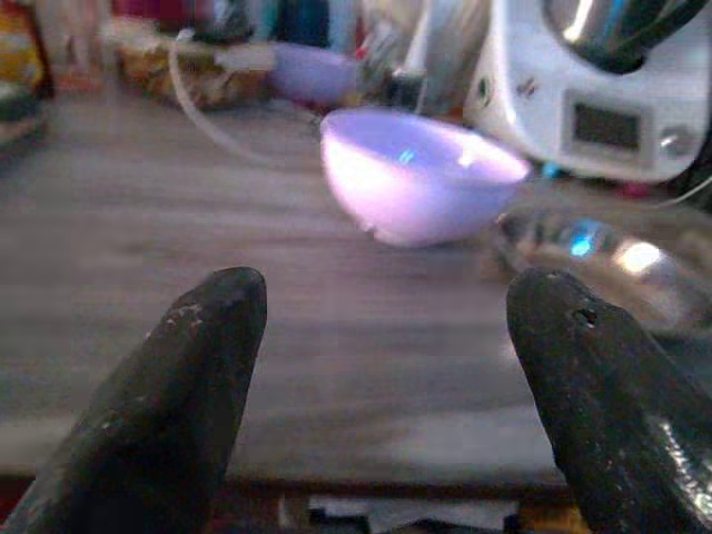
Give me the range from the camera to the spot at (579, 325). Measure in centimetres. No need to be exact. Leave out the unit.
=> 7
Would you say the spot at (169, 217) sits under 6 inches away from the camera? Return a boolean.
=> False
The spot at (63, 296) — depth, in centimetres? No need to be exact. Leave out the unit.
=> 21
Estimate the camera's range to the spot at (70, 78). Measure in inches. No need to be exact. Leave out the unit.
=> 18
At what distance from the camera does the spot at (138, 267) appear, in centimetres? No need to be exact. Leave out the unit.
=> 24
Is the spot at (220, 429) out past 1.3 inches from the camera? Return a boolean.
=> True
